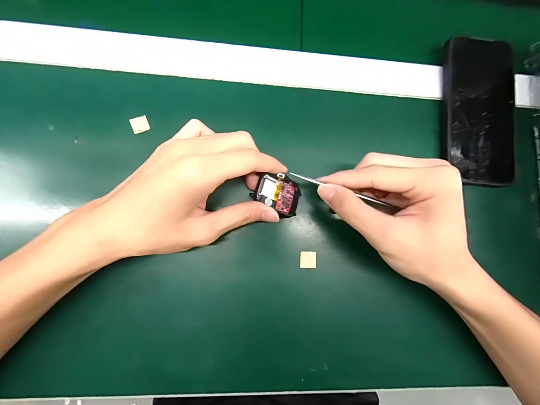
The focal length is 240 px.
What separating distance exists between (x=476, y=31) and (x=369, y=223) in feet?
2.085

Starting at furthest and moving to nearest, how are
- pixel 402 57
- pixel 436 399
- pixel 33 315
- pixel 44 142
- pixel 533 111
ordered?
pixel 436 399, pixel 44 142, pixel 402 57, pixel 533 111, pixel 33 315

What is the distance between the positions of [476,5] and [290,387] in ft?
2.665

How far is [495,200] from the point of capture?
30.0 cm

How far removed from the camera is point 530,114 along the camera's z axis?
0.275 meters

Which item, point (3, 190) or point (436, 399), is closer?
point (3, 190)

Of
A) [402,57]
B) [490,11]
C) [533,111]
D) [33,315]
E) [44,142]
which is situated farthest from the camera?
[44,142]

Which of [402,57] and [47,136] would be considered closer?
[402,57]

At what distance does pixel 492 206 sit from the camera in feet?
1.002

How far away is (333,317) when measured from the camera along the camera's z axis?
0.899 feet

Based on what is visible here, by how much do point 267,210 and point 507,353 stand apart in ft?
0.777

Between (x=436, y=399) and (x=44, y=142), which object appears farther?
(x=436, y=399)

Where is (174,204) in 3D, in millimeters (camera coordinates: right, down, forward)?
(-66, 1, 163)

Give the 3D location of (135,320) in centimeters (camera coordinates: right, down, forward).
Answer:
(-12.1, 10.6, 21.1)

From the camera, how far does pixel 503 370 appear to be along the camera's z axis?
21.7 cm

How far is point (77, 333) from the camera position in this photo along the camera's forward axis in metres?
0.196

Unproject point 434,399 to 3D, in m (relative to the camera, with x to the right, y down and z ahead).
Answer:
(0.702, 0.842, 1.009)

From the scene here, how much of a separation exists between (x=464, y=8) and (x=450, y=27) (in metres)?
0.040

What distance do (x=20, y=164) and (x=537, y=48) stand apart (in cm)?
117.4

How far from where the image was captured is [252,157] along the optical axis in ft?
0.616

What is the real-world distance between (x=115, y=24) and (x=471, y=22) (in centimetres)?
134.8

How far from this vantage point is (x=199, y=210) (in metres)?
0.186

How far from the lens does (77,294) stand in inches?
7.74
